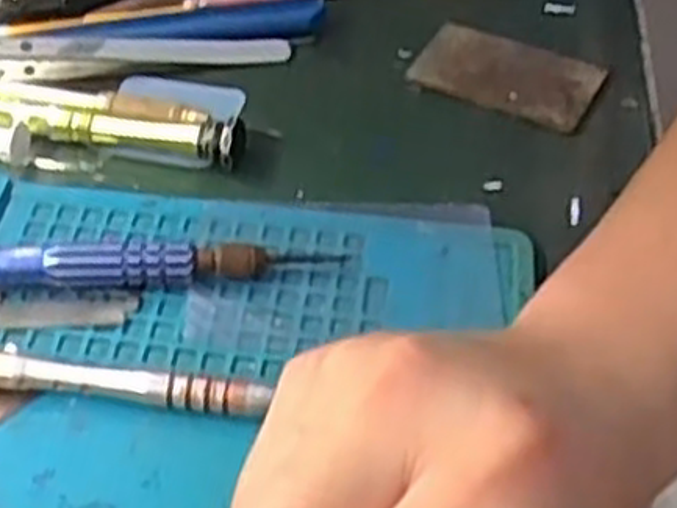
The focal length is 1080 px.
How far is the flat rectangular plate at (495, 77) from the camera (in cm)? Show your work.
Edges: (422, 49), (592, 105)
Physical span ≈ 6.1 cm
Apparent span = √((592 − 422)² + (105 − 49)²) = 179 px
Distance = focal length × physical span ÷ apparent span = 1080 × 6.1 ÷ 179 = 36.8 cm
